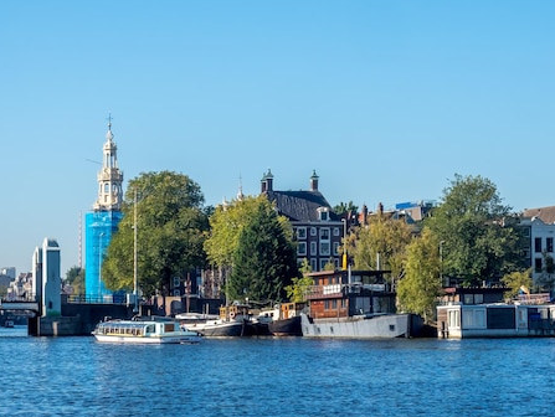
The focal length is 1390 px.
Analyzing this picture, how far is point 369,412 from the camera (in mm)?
65060

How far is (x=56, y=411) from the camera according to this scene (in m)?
66.8

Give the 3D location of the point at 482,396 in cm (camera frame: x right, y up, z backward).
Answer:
(1062, -975, -7259)

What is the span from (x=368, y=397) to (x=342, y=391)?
3.85m

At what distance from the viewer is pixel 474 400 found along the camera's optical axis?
70.5 m

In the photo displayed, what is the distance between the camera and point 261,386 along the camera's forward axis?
7957 cm

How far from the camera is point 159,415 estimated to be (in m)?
64.8

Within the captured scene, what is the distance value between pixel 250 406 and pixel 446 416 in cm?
1026

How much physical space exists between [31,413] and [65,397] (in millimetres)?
8838

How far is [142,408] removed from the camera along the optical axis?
6773cm

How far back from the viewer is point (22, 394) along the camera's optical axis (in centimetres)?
7656

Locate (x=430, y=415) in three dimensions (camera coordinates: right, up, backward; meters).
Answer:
(6.98, -9.45, -63.94)

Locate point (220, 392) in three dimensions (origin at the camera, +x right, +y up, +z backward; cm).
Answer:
(-312, -1006, -7601)

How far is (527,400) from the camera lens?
70830 mm

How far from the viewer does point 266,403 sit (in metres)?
69.4

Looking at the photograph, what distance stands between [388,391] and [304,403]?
7.98 metres

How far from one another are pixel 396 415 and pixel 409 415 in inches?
22.3
